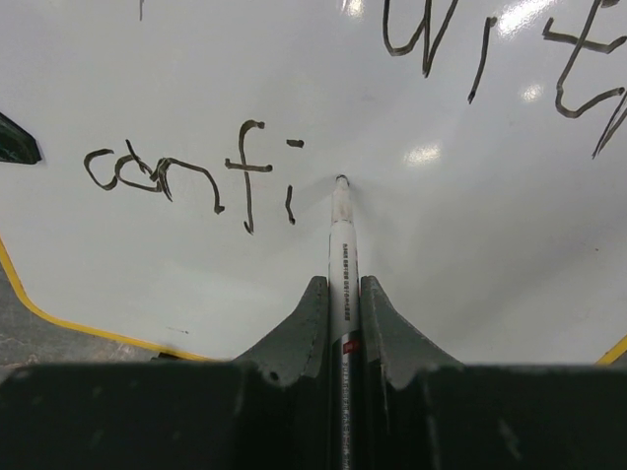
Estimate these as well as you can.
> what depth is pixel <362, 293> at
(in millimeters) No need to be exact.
~121 mm
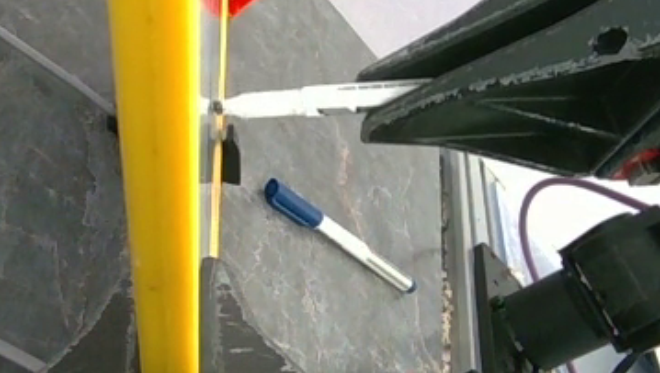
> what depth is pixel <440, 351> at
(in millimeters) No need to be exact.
~544 mm
